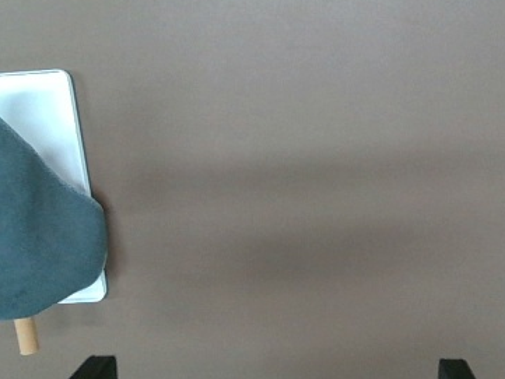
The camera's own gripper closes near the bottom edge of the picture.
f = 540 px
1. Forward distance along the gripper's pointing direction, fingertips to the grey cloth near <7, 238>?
Around 10.6 in to go.
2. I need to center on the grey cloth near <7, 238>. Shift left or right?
That's left.
